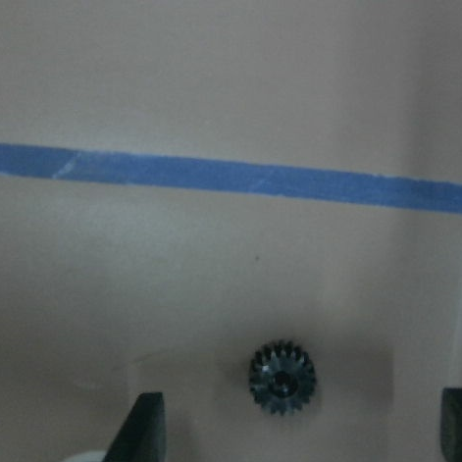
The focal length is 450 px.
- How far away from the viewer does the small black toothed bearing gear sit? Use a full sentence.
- The depth of the small black toothed bearing gear is 15.0 centimeters.
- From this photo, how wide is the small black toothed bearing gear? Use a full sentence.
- The small black toothed bearing gear has a width of 2.2 centimeters.
